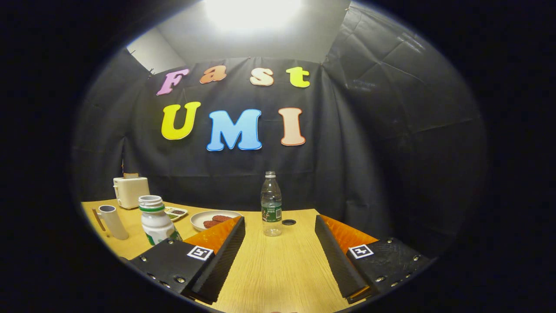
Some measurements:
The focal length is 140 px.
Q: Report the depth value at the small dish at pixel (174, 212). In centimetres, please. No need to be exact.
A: About 43 centimetres.
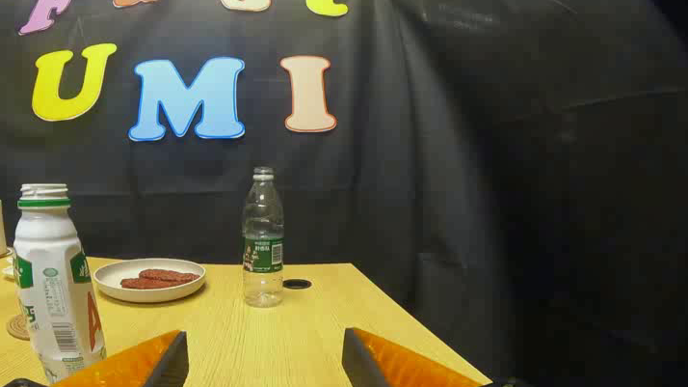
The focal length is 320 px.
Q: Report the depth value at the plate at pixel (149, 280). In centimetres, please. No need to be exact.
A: About 44 centimetres.
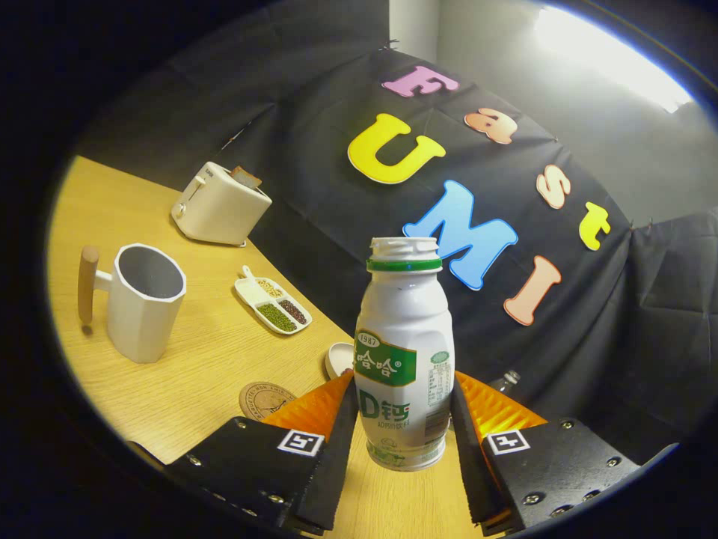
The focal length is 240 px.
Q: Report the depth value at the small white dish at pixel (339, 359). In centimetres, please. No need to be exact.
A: About 43 centimetres.
